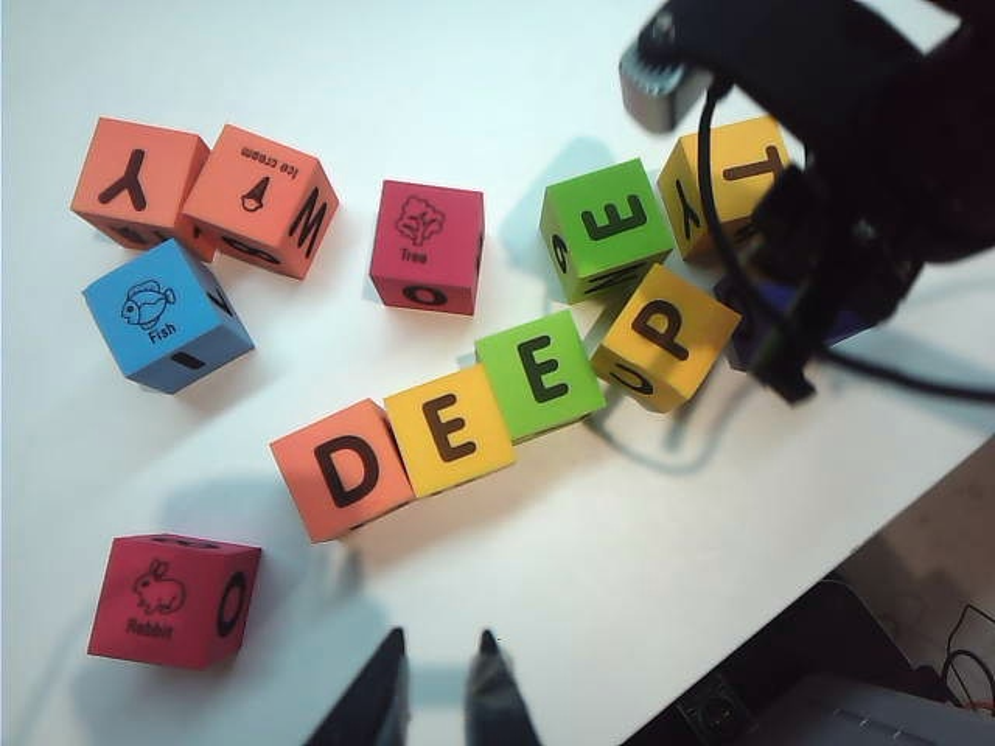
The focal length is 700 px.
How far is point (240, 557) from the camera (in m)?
0.34
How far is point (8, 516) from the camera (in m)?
0.36
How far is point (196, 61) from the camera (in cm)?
41.4
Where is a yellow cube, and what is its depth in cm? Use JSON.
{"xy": [672, 330], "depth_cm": 33.9}
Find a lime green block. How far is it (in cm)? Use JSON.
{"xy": [540, 373], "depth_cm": 33.6}
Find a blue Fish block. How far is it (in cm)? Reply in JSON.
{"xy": [164, 314], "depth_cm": 33.4}
